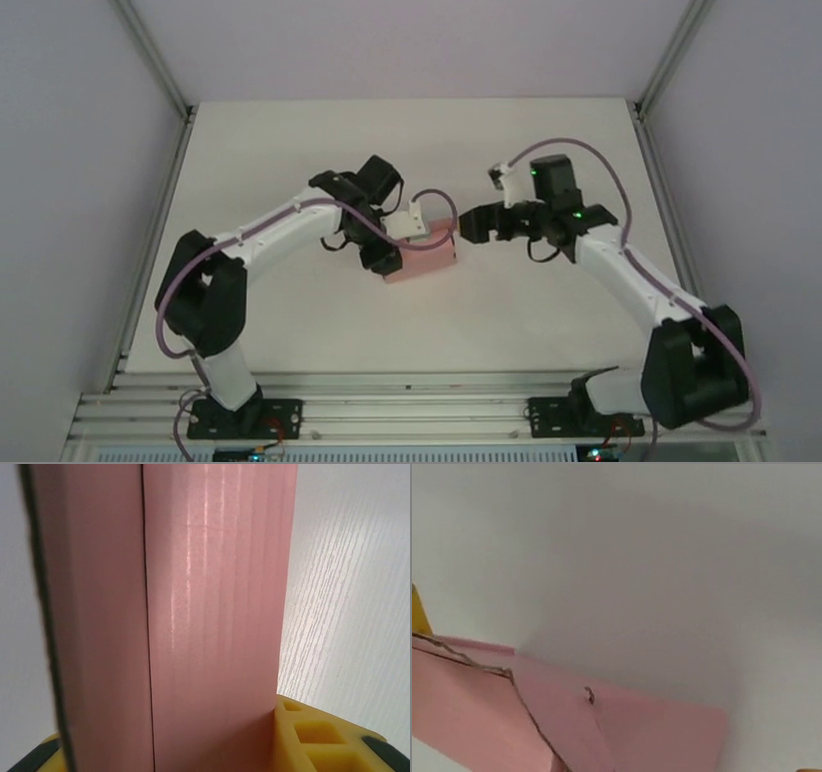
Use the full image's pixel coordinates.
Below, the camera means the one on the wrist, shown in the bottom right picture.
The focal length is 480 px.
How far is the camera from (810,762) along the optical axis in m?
0.221

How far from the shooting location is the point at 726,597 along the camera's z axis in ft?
0.863

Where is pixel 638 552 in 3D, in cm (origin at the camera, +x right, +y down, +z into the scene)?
(1.3, -4.1, 29.8)

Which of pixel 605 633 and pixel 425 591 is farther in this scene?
pixel 425 591

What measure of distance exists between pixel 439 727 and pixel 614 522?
18.4 cm

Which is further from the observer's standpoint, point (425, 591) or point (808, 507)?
point (425, 591)

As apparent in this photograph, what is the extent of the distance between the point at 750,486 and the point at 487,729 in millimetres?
203

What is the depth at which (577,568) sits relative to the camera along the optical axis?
12.42 inches

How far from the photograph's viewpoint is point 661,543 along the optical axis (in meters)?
0.292

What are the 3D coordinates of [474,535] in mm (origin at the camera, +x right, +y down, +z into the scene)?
(-113, -65, 373)

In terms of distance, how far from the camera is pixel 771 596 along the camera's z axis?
0.252 metres

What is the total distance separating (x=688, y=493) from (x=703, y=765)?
161 millimetres

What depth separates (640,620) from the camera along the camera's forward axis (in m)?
0.283

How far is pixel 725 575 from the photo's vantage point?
267 mm

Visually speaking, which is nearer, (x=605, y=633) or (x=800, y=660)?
(x=800, y=660)

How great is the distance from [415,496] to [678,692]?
312 mm

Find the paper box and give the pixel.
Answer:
(566,731)

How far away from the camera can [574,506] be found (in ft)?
1.094
